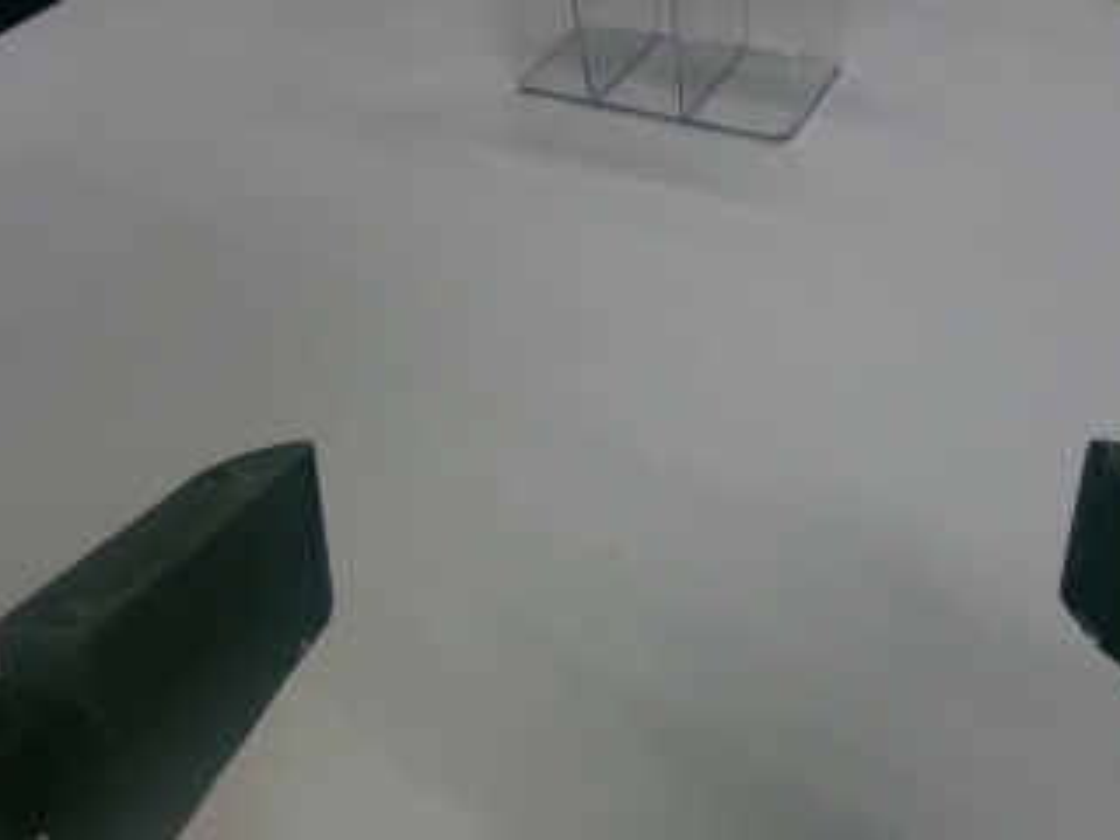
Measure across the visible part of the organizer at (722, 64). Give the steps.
Physical size ≈ 13.3 cm
Edges: (516, 70), (838, 70)
Apparent size = 838 - 516 = 322 px
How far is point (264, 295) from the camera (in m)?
0.271
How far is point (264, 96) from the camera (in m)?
0.359
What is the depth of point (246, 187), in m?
0.315
